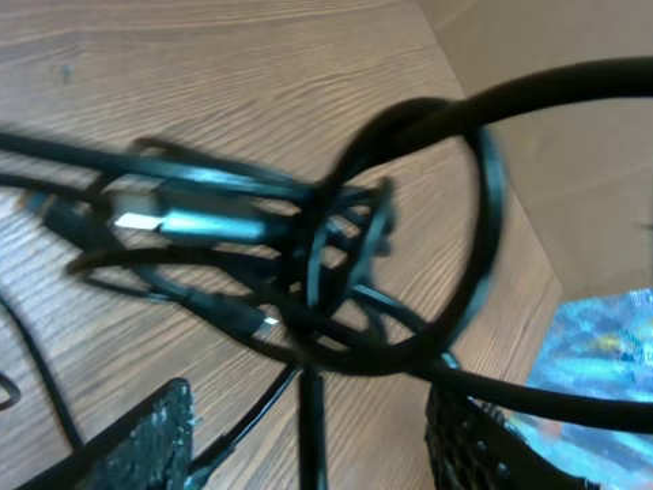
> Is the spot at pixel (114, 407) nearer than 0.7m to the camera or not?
Yes.
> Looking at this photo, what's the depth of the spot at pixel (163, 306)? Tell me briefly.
It's about 0.36m away.
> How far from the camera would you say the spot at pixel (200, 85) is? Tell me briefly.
The depth is 0.44m.
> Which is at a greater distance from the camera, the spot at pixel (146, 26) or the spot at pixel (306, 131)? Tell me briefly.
Looks like the spot at pixel (306, 131).
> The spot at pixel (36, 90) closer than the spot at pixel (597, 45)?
Yes.
